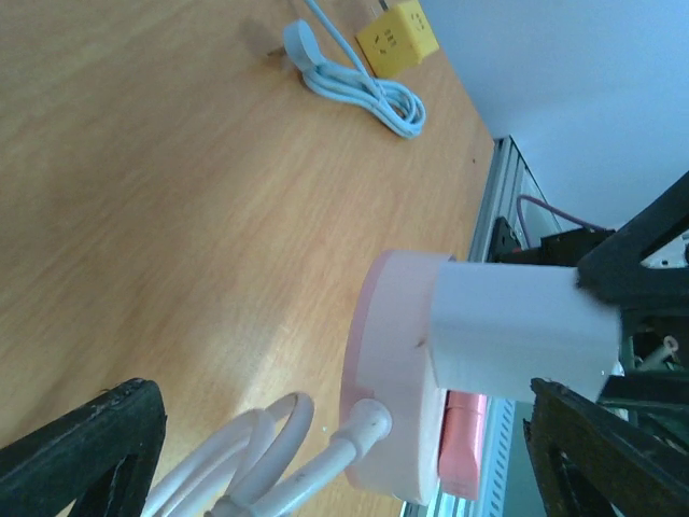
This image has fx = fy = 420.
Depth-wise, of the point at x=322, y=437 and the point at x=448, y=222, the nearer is the point at x=322, y=437.
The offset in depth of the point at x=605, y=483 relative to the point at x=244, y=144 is -24.7 cm.
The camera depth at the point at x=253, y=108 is 32.9 cm.
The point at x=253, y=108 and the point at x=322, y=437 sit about 25.5 cm from each other.
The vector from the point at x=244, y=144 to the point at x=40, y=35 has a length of 13.2 cm.
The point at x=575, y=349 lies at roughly 11.3 cm from the camera.
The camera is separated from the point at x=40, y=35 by 22.8 cm.
